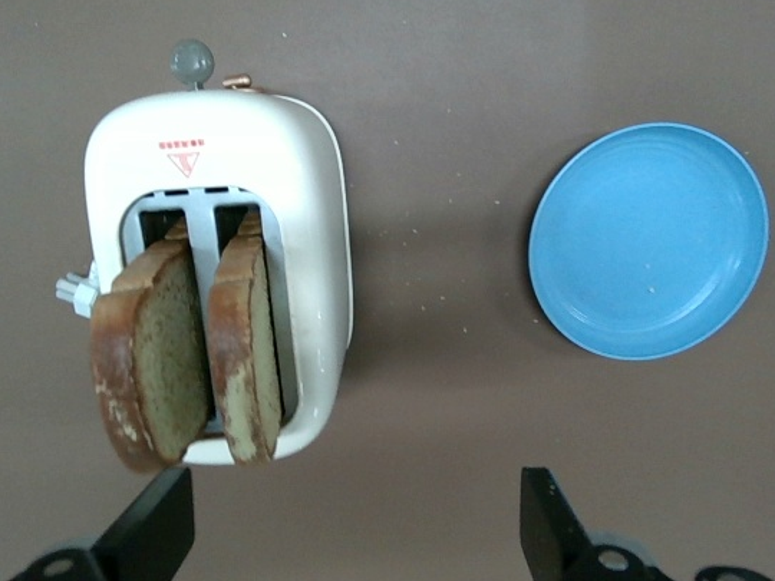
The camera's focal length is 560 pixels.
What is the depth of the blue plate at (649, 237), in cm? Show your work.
Real span ≈ 19.8 cm
Edge pixels: (559, 329), (737, 152)
Span in the image = √((737 − 559)² + (329 − 152)²) = 251 px
Depth = focal length × real span / span in the image = 560 × 19.8 / 251 = 44.2 cm
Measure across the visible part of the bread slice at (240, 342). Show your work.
Real span ≈ 11.3 cm
Edge pixels: (229, 241), (254, 462)
Span in the image = √((254 − 229)² + (462 − 241)²) = 222 px
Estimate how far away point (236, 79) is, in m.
0.404
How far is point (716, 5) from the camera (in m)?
0.433
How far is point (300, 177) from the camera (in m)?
0.306
